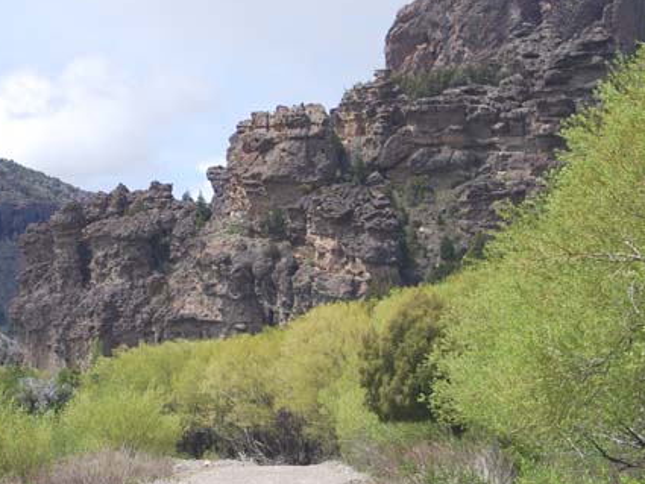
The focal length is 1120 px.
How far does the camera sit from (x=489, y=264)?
1030 inches

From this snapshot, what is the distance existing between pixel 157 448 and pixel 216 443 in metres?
24.3

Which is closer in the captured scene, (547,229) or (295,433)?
(547,229)

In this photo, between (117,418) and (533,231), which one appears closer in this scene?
(533,231)

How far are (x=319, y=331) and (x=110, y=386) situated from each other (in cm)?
1323

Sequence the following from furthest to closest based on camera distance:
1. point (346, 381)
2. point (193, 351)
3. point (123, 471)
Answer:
point (193, 351), point (346, 381), point (123, 471)

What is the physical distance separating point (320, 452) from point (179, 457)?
714 centimetres

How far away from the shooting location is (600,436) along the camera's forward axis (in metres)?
17.3

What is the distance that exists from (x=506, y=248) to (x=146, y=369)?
146 feet

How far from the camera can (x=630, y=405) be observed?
15.6 meters

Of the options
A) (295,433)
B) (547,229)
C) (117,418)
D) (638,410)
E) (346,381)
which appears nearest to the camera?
(638,410)

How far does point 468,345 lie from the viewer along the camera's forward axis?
83.8 ft

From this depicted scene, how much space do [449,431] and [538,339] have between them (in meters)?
13.6

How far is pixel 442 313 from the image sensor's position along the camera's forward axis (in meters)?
32.9

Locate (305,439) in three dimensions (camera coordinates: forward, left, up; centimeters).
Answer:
(5636, 86, -990)

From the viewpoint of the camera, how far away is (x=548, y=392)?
1603cm

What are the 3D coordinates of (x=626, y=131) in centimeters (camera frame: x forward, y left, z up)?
(1761, -448, 164)

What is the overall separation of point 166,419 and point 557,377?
24440mm

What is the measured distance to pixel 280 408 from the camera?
5501 centimetres

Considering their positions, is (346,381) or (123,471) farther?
(346,381)

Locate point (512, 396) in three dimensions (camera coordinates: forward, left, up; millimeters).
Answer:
(16407, -2670, -2215)

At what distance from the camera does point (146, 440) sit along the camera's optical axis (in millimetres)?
36213

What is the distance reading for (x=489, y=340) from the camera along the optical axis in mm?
22081
